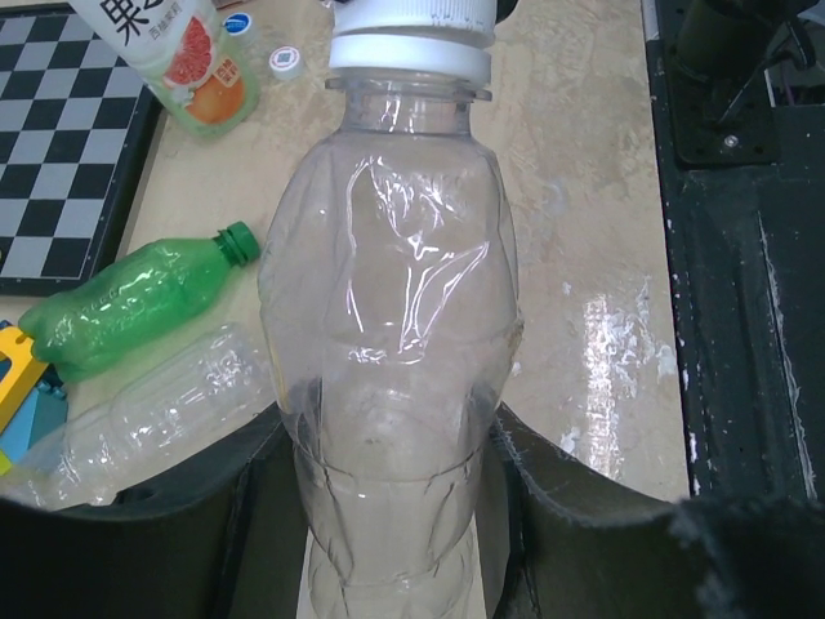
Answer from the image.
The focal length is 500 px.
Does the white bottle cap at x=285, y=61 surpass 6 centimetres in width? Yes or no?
No
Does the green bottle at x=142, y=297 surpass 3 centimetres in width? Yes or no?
Yes
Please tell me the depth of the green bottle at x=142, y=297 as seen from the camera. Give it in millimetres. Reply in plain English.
In camera coordinates, the green bottle at x=142, y=297 has a depth of 340 millimetres.
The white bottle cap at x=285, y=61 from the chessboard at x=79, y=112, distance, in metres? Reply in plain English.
Going straight from the white bottle cap at x=285, y=61 to the chessboard at x=79, y=112 covers 0.190 metres.
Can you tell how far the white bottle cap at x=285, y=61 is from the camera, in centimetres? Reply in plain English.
From where the picture was taken, the white bottle cap at x=285, y=61 is about 45.4 centimetres away.
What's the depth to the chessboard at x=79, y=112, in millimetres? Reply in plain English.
The distance between the lens and the chessboard at x=79, y=112 is 446 millimetres.
